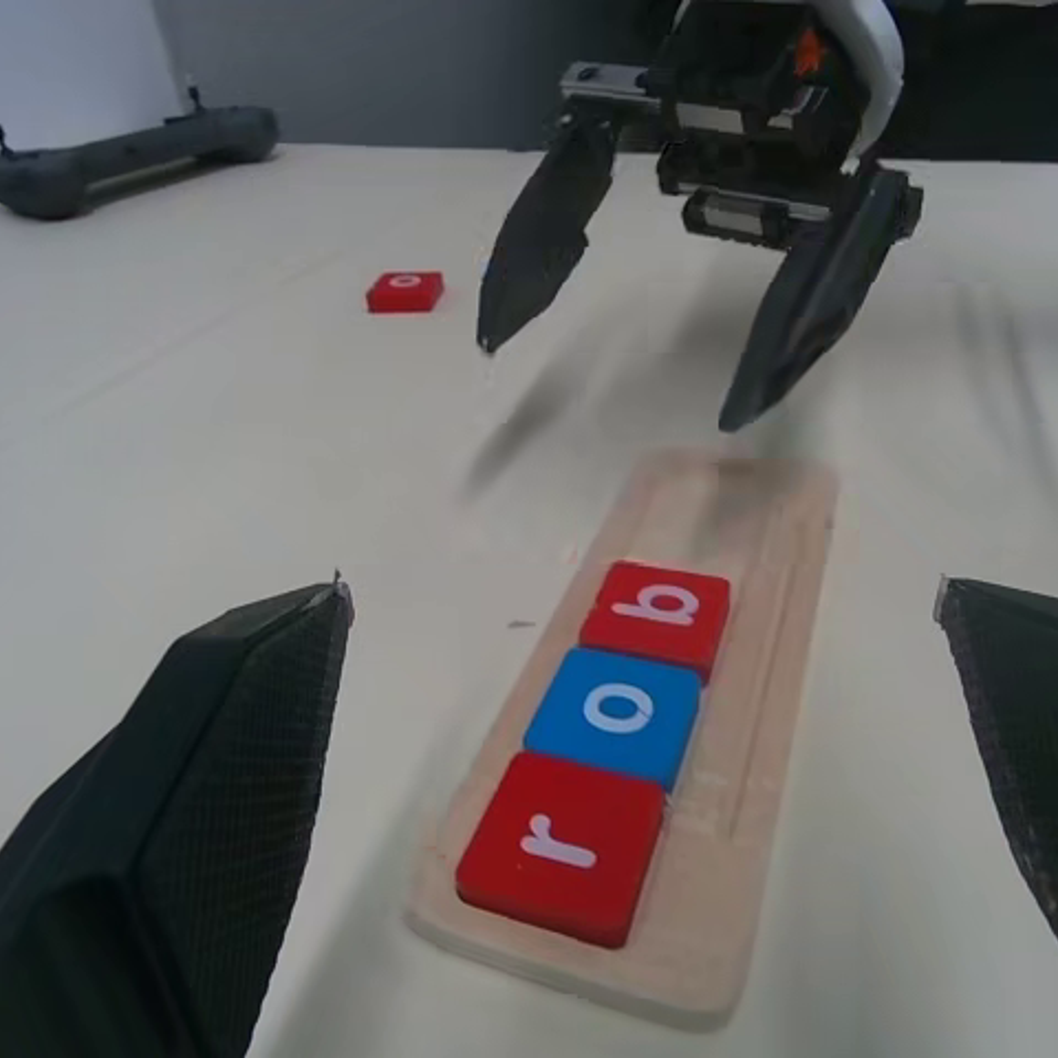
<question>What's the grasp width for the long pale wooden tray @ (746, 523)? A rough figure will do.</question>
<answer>About 2 inches.</answer>
